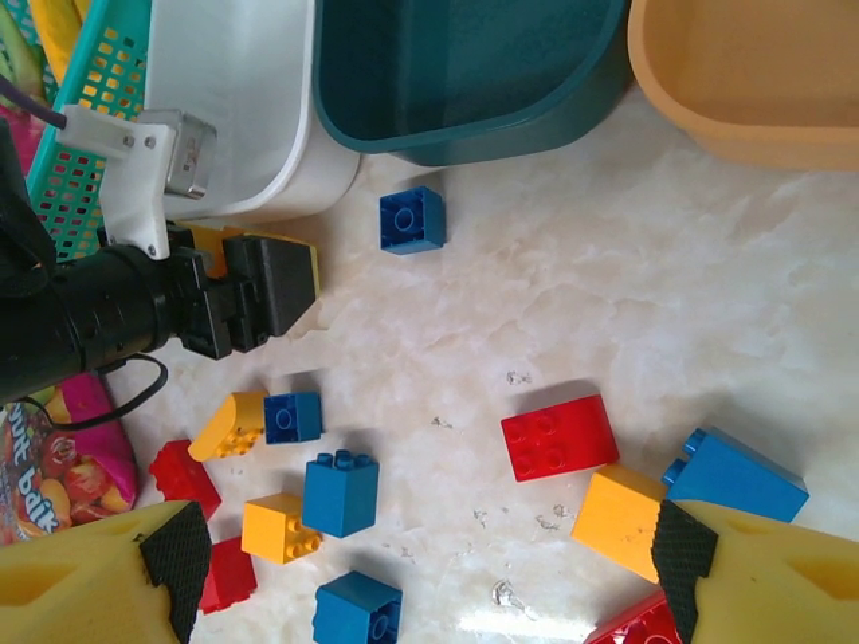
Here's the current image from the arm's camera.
### If someone accidentally deleted half the image and the part of the orange tub at (756, 77) vanished, which half went, right or left?
right

### After rotating this photo by 360 degrees, is the red lego at (568, 436) to the left or right of the blue brick at (722, 472)?
left

### Poking the red lego at (568, 436) so it moves away from the image's vertical centre line: left or right side?
left

### Measuring x from the photo's centre, increasing to the left, is the orange tub at (756, 77)'s horizontal error positive or negative?
negative

